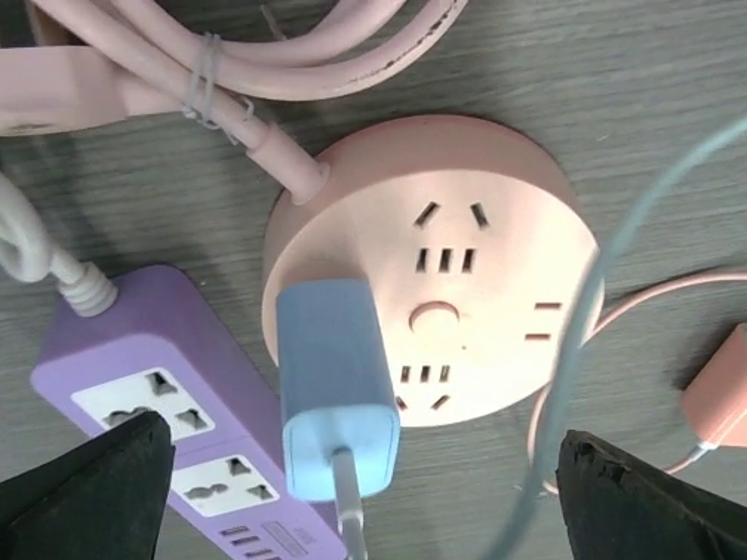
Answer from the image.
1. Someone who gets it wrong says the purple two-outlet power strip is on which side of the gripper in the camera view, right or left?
right
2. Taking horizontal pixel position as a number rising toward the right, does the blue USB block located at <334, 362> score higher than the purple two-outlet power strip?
yes
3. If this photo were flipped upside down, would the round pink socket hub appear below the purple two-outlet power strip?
yes
